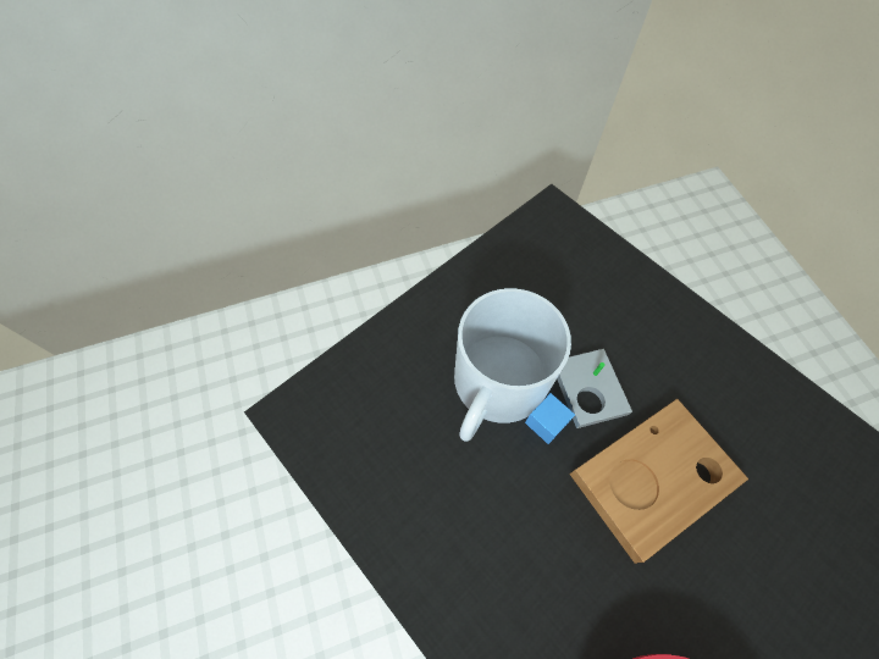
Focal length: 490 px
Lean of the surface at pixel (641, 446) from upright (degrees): 90°
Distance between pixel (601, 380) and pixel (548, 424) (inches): 2.9 inches
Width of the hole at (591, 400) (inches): 1.0 inches
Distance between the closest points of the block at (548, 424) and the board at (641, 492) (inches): 1.2 inches
